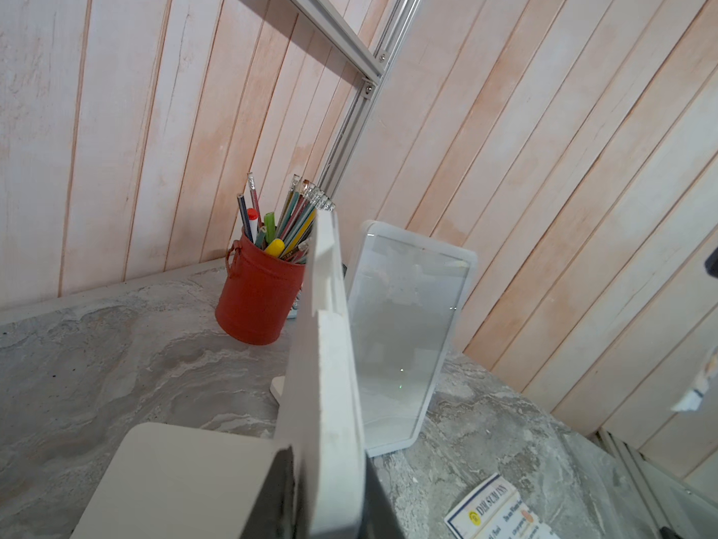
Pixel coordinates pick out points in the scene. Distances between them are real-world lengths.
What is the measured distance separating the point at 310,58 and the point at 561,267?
1.956 ft

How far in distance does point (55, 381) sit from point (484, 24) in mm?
835

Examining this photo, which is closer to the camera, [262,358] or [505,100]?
[262,358]

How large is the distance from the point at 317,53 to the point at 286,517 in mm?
627

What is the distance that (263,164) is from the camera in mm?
576

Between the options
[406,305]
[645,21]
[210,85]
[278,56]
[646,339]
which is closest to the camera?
[406,305]

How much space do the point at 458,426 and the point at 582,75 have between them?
1.994 ft

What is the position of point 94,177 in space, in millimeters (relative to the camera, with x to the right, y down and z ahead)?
(-277, -90, 325)

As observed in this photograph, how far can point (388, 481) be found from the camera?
1.147ft

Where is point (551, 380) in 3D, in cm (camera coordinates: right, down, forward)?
(39.3, 21.5, 75.8)

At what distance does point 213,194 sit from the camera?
1.627 ft

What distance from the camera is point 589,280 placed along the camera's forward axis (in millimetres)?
707

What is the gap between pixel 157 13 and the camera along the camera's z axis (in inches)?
12.29

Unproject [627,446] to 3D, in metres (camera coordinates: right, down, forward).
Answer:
(0.512, 0.318, 0.723)

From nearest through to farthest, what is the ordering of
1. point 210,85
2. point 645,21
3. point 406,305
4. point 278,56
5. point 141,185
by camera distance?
1. point 406,305
2. point 141,185
3. point 210,85
4. point 278,56
5. point 645,21

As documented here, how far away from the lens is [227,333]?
0.41 meters

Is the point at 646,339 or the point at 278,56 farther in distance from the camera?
the point at 646,339

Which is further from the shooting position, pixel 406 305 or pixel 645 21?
pixel 645 21

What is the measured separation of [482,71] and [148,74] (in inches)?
24.04

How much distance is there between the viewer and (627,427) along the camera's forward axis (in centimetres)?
72.9

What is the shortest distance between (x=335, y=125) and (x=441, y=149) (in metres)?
0.23

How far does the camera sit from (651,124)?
0.64 meters

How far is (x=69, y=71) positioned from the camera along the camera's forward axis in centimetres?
26.7
